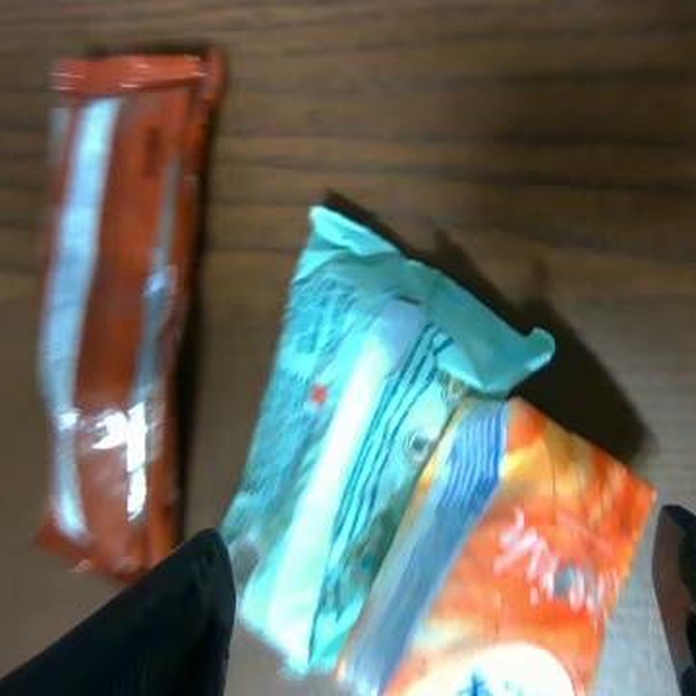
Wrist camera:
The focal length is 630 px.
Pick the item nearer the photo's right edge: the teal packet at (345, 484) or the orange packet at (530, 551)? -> The orange packet.
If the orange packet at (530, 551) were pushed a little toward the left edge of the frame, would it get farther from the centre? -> No.
